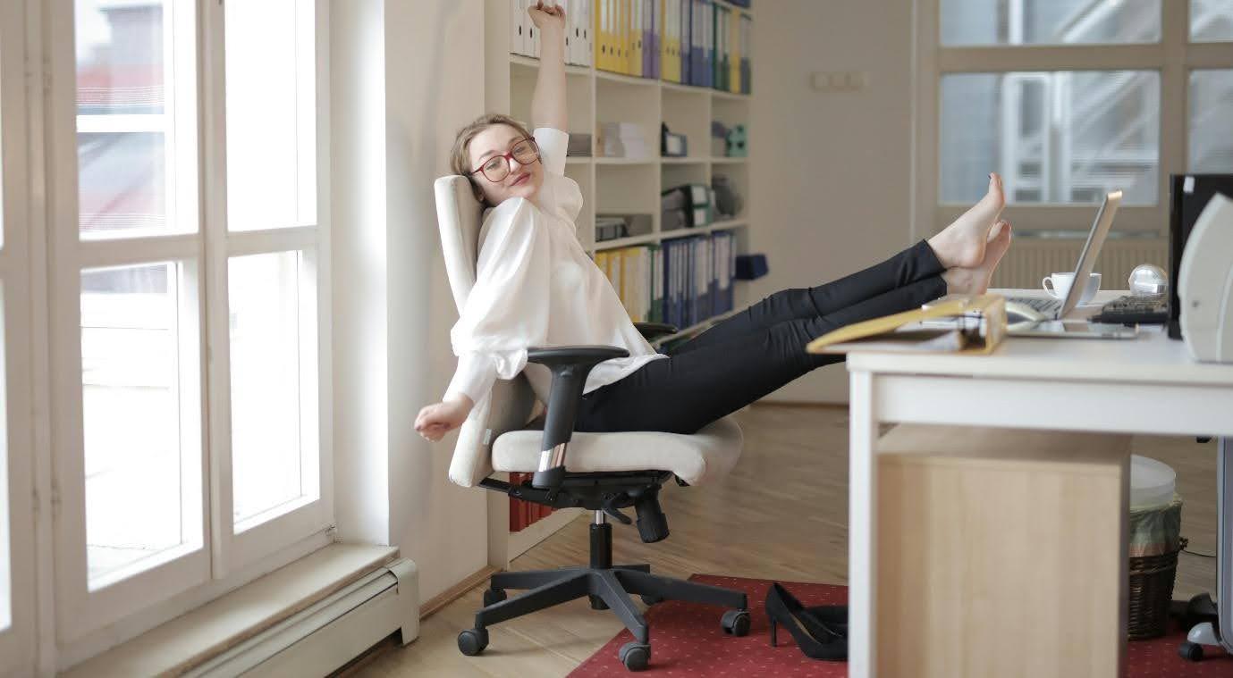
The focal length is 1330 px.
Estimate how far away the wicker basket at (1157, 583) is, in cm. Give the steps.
Opposite edges: (1180, 538), (1159, 637)
Physical size parallel to the image plane ≈ 21.0 cm
Size in pixels = √((1180 − 1159)² + (637 − 538)²) = 101 px
Distance from the camera = focal length × physical size / size in pixels = 1330 × 21.0 / 101 = 276.5 cm
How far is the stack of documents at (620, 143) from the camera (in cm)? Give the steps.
Opposite edges: (598, 143), (649, 144)
Physical size parallel to the image plane ≈ 16.4 cm
Size in pixels = √((649 − 598)² + (144 − 143)²) = 51 px
Distance from the camera = focal length × physical size / size in pixels = 1330 × 16.4 / 51 = 427.7 cm
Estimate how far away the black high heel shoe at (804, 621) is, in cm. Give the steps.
Opposite edges: (765, 610), (848, 637)
Physical size parallel to the image plane ≈ 17.8 cm
Size in pixels = √((848 − 765)² + (637 − 610)²) = 87 px
Distance from the camera = focal length × physical size / size in pixels = 1330 × 17.8 / 87 = 272.1 cm
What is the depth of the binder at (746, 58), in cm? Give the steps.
Opposite edges: (745, 13), (745, 94)
Physical size parallel to the image plane ≈ 34.4 cm
Size in pixels = 94 − 13 = 81 px
Distance from the camera = focal length × physical size / size in pixels = 1330 × 34.4 / 81 = 564.8 cm
